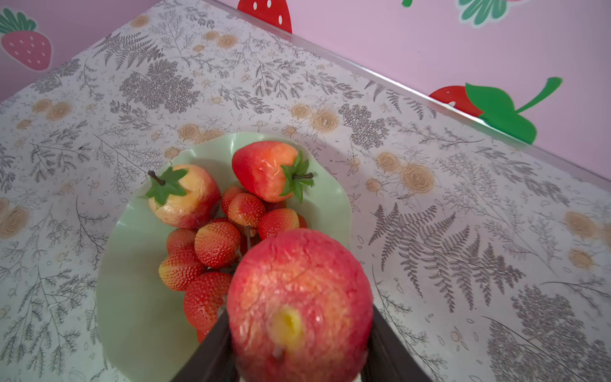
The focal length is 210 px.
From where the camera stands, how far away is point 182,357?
17.1 cm

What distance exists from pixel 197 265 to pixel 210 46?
0.40 metres

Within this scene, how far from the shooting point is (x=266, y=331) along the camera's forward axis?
62 mm

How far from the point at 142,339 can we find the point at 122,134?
0.29 m

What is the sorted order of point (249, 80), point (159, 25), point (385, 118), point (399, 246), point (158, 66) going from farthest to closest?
point (159, 25) > point (158, 66) > point (249, 80) > point (385, 118) > point (399, 246)

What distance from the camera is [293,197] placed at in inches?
8.84

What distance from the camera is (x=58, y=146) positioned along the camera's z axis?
1.080ft

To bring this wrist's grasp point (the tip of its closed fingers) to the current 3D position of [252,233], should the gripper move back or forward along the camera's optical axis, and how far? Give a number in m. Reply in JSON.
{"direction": "forward", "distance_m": 0.109}

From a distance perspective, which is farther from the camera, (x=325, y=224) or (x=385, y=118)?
(x=385, y=118)

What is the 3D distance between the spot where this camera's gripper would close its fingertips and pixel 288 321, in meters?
0.04

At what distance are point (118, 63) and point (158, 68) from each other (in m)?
0.09

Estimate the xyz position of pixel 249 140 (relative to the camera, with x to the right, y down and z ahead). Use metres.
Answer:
(-0.057, -0.046, 0.234)

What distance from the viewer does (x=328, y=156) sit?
0.972 feet

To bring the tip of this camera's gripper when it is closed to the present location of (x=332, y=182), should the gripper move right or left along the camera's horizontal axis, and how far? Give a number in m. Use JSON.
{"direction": "right", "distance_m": 0.031}

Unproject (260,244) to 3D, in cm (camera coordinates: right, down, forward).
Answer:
(-1.4, 1.9, 7.4)

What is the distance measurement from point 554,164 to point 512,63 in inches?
5.23

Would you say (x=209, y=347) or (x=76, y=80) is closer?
(x=209, y=347)

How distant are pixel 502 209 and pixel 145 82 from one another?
1.852ft

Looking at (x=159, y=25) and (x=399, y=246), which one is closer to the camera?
(x=399, y=246)

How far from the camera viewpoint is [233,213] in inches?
7.71

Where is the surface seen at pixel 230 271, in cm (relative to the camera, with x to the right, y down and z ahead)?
(-6.2, 6.9, 18.5)

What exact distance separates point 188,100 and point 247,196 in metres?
0.25

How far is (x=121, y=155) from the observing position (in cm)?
31.7

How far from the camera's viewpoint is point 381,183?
0.902 ft

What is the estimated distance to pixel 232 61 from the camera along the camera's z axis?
0.39 m

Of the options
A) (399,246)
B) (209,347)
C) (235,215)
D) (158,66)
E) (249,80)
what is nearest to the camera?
(209,347)

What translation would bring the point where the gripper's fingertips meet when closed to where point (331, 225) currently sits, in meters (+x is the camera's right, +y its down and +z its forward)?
(0.029, -0.014, 0.112)
